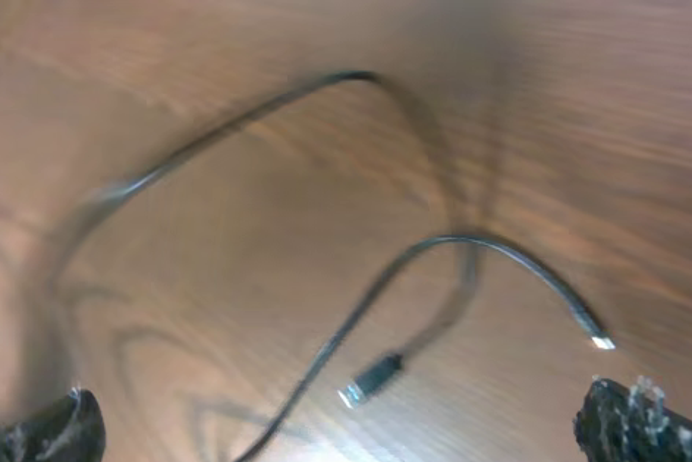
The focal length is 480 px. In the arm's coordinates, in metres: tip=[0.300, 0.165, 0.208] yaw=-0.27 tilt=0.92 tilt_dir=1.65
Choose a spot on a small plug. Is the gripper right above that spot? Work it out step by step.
Small plug: at (368, 383)
Spot straight below the gripper: (483, 458)
Offset right in the picture: about -0.068 m
Offset up in the picture: about 0.048 m
Picture right, in the arm's axes = (cos(yaw), sin(yaw)) = (cos(-0.27), sin(-0.27)) = (0.964, -0.267)
Picture up, in the arm's axes = (-sin(yaw), cos(yaw)) = (0.267, 0.964)
Move = offset right * picture right + offset up * picture up = -0.068 * (0.964, -0.267) + 0.048 * (0.267, 0.964) = (-0.053, 0.064) m
Target = tip + move = (0.300, 0.165) + (-0.053, 0.064) = (0.247, 0.229) m
Distance to move = sqrt((-0.053)^2 + 0.064^2) = 0.083 m
Lined up (within 0.02 m)? 0.083 >= 0.02, so no
